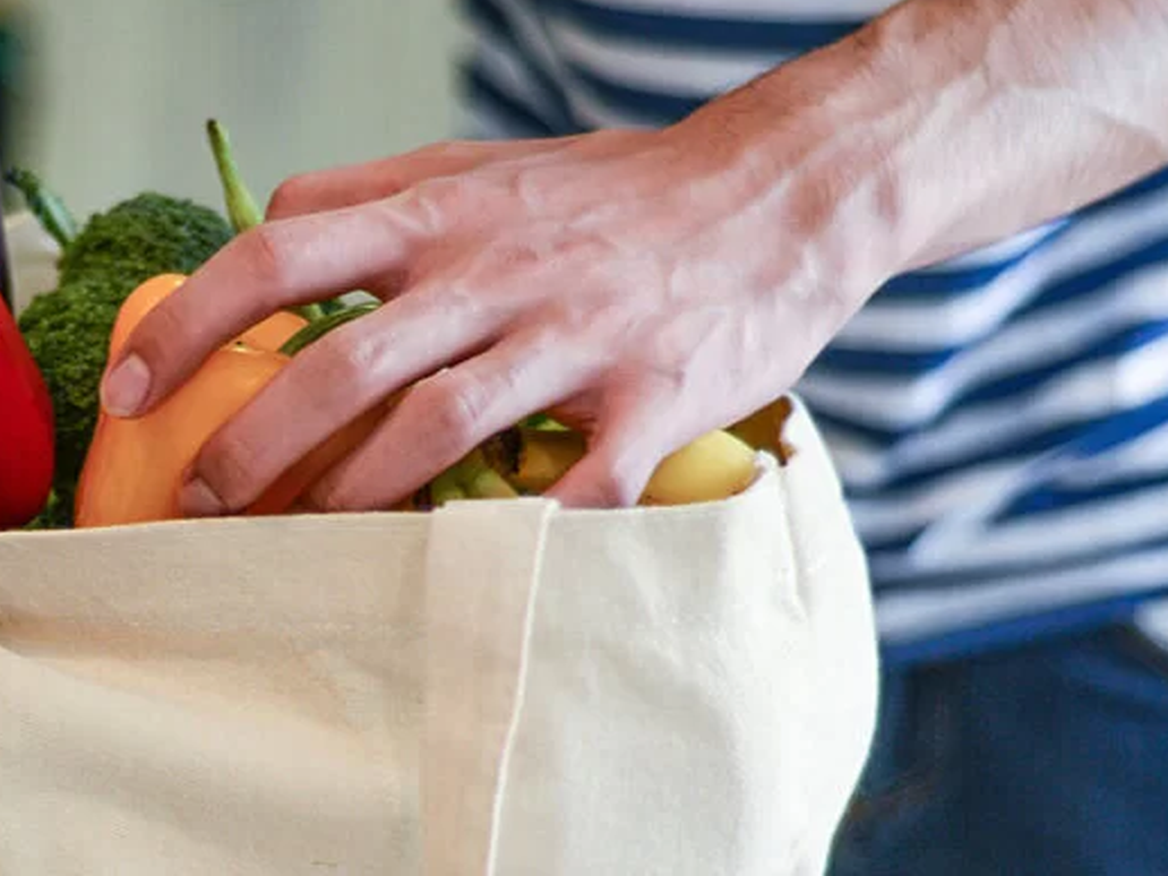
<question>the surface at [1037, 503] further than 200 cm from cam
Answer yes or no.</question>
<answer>no</answer>
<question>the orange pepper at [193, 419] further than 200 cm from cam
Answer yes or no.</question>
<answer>no</answer>
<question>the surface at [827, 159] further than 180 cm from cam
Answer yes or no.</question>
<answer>no</answer>
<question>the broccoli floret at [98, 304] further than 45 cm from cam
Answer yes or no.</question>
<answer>yes</answer>
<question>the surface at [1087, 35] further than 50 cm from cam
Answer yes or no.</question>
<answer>yes</answer>
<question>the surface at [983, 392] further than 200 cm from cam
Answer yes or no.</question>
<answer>no</answer>
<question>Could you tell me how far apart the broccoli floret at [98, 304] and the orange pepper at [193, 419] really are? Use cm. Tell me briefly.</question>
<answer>approx 9.8 cm</answer>
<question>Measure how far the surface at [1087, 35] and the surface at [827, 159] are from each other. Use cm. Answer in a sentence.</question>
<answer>The distance is about 9.6 cm.</answer>
